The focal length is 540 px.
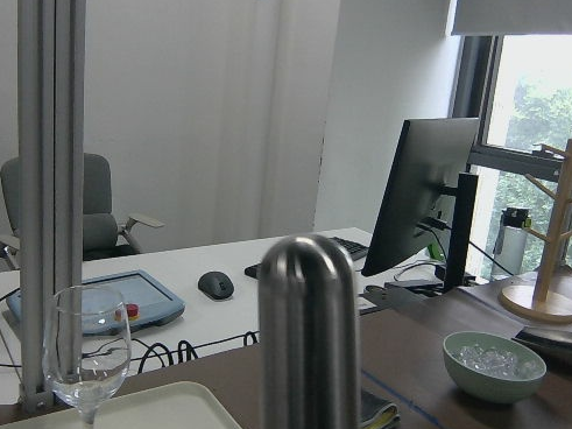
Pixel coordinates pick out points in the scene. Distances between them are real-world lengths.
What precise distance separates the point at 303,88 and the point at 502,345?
1.913 metres

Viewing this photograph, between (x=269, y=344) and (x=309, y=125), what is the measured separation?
2478 mm

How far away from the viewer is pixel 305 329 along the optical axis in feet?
0.344

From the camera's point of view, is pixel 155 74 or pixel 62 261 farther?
pixel 155 74

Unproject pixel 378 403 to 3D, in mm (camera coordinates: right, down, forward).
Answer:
(115, 236, 690)

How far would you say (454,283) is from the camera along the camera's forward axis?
4.099ft

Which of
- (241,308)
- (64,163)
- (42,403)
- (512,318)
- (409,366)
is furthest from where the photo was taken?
(241,308)

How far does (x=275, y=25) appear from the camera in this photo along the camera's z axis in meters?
2.634

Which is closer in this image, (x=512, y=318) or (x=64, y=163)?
(x=64, y=163)

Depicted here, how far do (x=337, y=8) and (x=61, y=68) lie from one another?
200.8cm

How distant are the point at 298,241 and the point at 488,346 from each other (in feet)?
2.583

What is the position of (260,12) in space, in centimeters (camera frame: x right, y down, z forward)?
(-12.5, -98.7, 260.7)

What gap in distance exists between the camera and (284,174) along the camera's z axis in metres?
2.695

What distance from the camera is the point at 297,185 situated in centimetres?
263.9

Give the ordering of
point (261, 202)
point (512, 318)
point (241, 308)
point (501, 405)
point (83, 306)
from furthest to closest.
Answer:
point (261, 202), point (241, 308), point (512, 318), point (501, 405), point (83, 306)

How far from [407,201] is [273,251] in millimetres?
1017

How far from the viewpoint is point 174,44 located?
2650 mm

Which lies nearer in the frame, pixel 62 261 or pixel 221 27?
pixel 62 261

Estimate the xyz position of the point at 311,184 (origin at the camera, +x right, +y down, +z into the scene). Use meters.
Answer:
(0.121, -0.142, 2.575)

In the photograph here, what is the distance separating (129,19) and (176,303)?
6.007 ft

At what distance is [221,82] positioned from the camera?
285.9 cm

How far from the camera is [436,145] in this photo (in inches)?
45.36

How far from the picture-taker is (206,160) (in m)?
2.939
